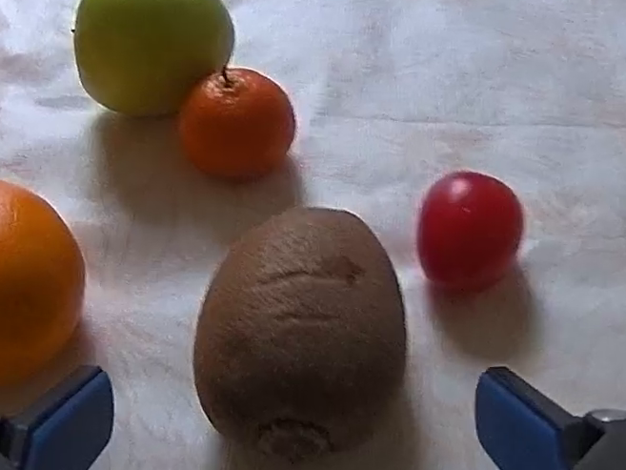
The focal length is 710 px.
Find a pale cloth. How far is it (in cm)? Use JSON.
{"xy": [472, 53], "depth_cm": 26.4}
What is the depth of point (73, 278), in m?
0.173
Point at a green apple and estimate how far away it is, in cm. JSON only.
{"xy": [152, 39], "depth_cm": 21.8}
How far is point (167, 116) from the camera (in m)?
0.244
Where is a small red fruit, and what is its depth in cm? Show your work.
Position in the image: (469, 230)
Opposite edges: (470, 171), (470, 294)
Span in the image = 294 - 171 = 123 px
True span ≈ 3.3 cm
Distance from the camera = focal length × true span / span in the image = 710 × 3.3 / 123 = 19.0 cm
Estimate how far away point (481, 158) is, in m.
0.227
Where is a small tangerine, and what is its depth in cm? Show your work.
Position in the image: (238, 125)
Opposite edges: (181, 106), (293, 143)
Span in the image = √((293 - 181)² + (143 - 106)²) = 118 px
True span ≈ 3.6 cm
Distance from the camera = focal length × true span / span in the image = 710 × 3.6 / 118 = 21.7 cm
